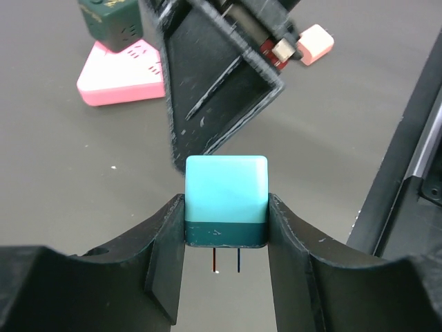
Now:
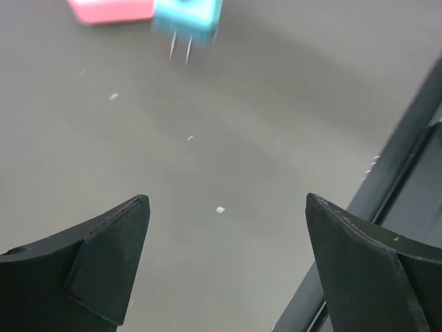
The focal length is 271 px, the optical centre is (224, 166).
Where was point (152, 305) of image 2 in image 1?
out of view
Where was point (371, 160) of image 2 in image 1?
[355, 216]
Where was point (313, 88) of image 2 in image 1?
[295, 151]
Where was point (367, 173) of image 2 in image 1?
[352, 227]
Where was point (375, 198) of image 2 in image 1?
[363, 250]
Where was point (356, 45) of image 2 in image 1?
[329, 113]
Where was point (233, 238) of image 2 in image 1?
[230, 299]
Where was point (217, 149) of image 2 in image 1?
hidden
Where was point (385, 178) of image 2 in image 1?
[371, 231]
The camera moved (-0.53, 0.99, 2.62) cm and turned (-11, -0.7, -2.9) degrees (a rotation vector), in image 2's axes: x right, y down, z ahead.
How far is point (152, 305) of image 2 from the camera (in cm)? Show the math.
Same point in image 1: out of view, so can't triangulate
Estimated depth ≈ 29.4 cm
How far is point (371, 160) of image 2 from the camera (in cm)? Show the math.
Same point in image 1: (355, 216)
Lens distortion: small
Corrected for the turn = (355, 216) rotated by (11, 0.7, 2.9) degrees = (355, 170)
Disparity in x = 355 - 371 = -16 px
Pixels from centre = 355 - 224 = 131 px
Depth = (focal length * move right - pixels from centre * move ahead) / disparity = (271 * (-0.53) - 131 * 2.62) / (-16) = (-143.63 - 343.22) / (-16) = -486.85 / (-16) = 30.4 cm
